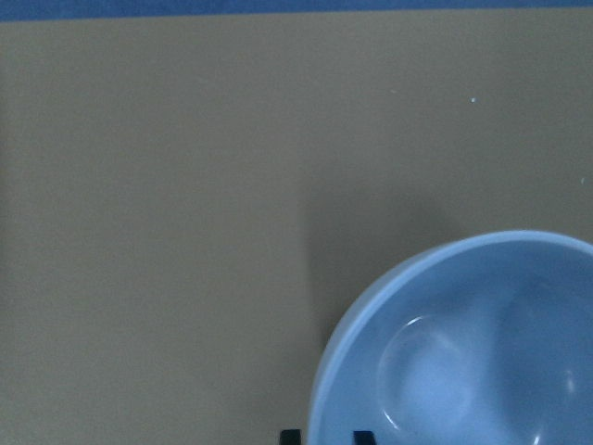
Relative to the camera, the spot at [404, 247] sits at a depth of 19 centimeters.
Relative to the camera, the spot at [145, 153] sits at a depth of 17 centimeters.
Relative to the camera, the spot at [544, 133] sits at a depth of 20 centimeters.
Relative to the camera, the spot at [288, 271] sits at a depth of 18 centimeters.
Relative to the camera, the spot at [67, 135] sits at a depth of 17 centimeters.
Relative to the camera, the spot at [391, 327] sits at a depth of 18 centimeters.
